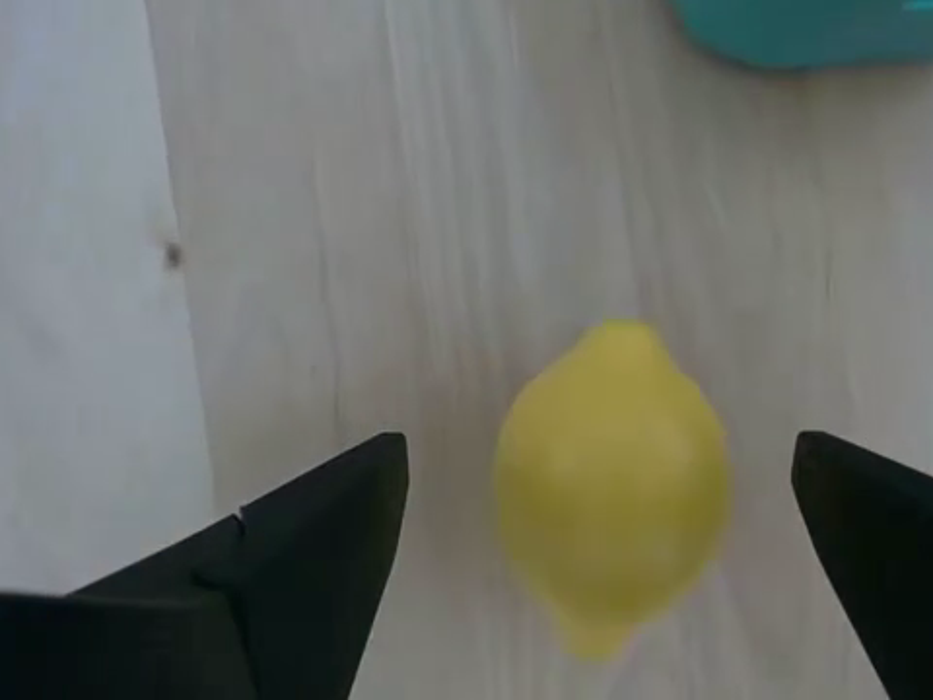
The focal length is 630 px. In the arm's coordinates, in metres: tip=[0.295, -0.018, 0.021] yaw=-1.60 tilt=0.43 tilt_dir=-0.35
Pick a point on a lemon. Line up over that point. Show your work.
Lemon: at (611, 483)
Where the gripper would land: (607, 465)
Error right in the image: about -0.002 m
Error up in the image: about -0.002 m
Image right, in the arm's axes = (cos(yaw), sin(yaw)) = (cos(-1.60), sin(-1.60)) = (-0.029, -1.000)
Image up, in the arm's axes = (-sin(yaw), cos(yaw)) = (1.000, -0.029)
Move = error right * image right + error up * image up = -0.002 * (-0.029, -1.000) + (-0.002) * (1.000, -0.029) = (-0.002, 0.002) m
New position = tip + move = (0.295, -0.018) + (-0.002, 0.002) = (0.293, -0.016) m
Length of the move = sqrt((-0.002)^2 + 0.002^2) = 0.003 m
Lined up already (within 0.02 m)? 0.003 < 0.02, so yes
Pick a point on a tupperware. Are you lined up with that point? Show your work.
Tupperware: at (856, 30)
Where the gripper would land: (607, 465)
Error right in the image: about 0.048 m
Error up in the image: about 0.080 m
Image right, in the arm's axes = (cos(yaw), sin(yaw)) = (cos(-1.60), sin(-1.60)) = (-0.029, -1.000)
Image up, in the arm's axes = (-sin(yaw), cos(yaw)) = (1.000, -0.029)
Move = error right * image right + error up * image up = 0.048 * (-0.029, -1.000) + 0.080 * (1.000, -0.029) = (0.079, -0.050) m
New position = tip + move = (0.295, -0.018) + (0.079, -0.050) = (0.374, -0.068) m
Length of the move = sqrt(0.079^2 + (-0.050)^2) = 0.093 m
Lined up (within 0.02 m)? 0.093 >= 0.02, so no
